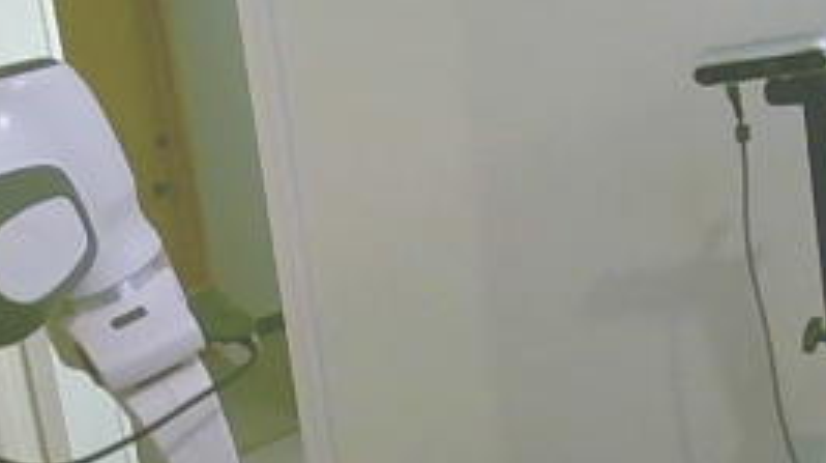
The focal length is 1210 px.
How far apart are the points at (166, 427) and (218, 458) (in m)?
0.04
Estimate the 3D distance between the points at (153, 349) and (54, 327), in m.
0.08
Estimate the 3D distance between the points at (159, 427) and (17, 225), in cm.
14.0
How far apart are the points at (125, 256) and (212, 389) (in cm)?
9.5
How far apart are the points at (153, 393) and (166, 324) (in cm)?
4.0
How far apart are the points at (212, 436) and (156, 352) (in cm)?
5.9
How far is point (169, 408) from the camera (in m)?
0.69
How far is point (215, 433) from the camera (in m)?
0.71
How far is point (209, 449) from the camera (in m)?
0.71
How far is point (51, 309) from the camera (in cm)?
65.0
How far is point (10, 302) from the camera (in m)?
0.62
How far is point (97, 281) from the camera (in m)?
0.70
